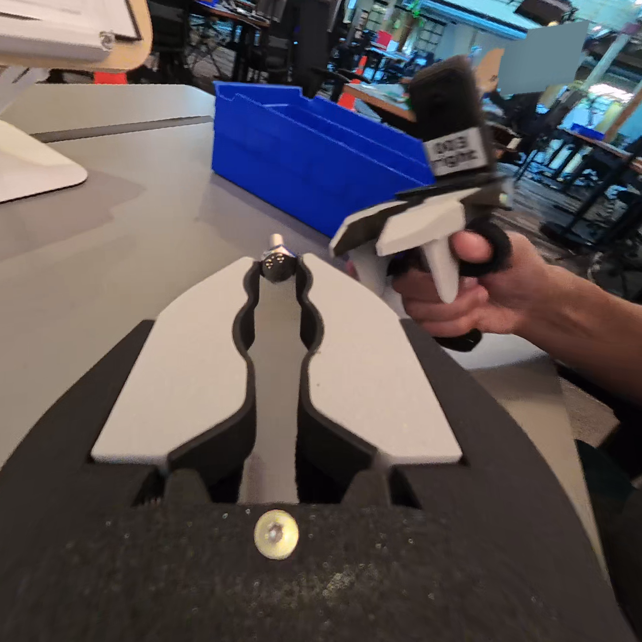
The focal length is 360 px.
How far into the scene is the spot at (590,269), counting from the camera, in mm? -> 2856
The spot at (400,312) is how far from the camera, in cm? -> 36
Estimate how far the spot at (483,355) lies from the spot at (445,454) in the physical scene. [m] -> 0.31
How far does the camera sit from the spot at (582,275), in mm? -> 2985
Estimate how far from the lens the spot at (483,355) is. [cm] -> 36
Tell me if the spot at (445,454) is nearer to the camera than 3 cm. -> no
